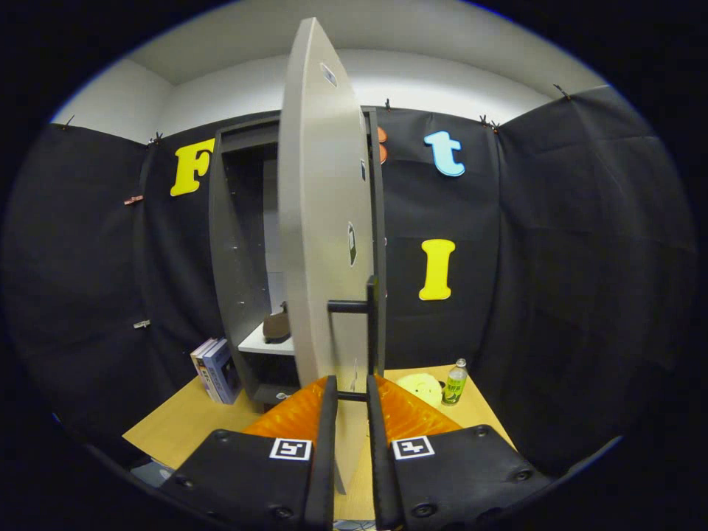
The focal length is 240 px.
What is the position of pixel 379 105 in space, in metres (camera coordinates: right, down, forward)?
(0.117, -0.836, 0.865)

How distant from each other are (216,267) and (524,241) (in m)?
1.09

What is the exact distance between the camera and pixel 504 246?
0.93 m

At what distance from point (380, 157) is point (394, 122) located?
0.69m

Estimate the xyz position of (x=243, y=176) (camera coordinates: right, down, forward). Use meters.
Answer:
(-0.296, -0.277, 0.560)

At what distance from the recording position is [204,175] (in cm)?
84.4

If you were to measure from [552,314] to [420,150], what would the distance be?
3.067 feet

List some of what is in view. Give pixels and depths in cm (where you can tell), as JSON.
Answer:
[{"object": "wooden table", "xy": [184, 424], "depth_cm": 45.7}, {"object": "green bottle", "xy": [454, 383], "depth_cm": 54.4}, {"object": "dark bar handle", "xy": [370, 324]}, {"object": "white shelf", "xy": [262, 344], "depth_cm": 54.0}]

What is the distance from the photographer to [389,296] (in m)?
0.97

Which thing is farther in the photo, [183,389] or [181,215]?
[181,215]

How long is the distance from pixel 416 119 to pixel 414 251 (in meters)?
0.68

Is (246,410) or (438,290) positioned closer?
(246,410)

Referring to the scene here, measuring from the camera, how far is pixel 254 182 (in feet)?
2.07

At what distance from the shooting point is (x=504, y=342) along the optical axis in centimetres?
91.8

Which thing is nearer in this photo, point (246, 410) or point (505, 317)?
point (246, 410)

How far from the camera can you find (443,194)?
92.2 cm

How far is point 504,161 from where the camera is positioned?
86.8cm

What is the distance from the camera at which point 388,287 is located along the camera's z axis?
38.10 inches
